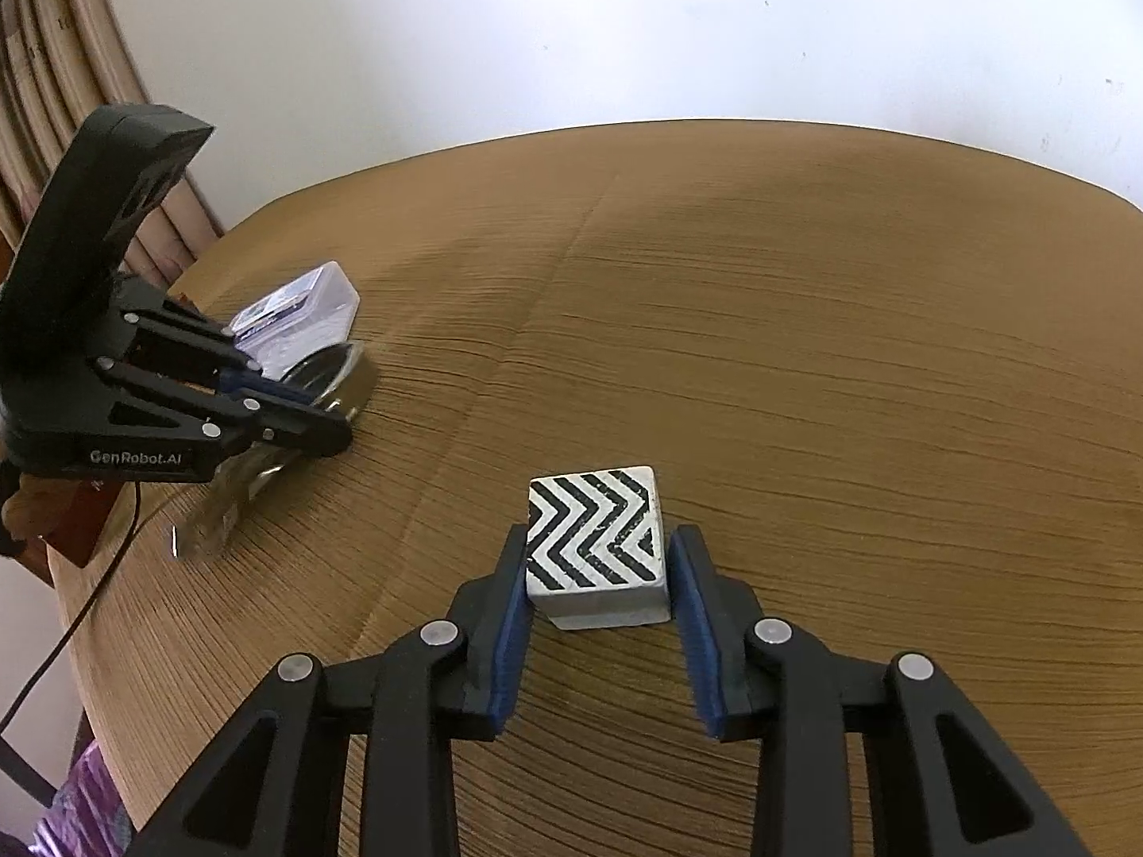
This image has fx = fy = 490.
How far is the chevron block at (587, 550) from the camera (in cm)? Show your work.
Physical span ≈ 3.0 cm
Endpoints: (528, 555), (665, 544)
Apparent span = √((665 - 528)² + (555 - 544)²) = 137 px
Depth = focal length · physical span / apparent span = 490 · 3.0 / 137 = 10.7 cm
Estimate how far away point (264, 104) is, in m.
0.493
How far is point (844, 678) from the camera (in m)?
0.068
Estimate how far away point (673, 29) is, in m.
0.328
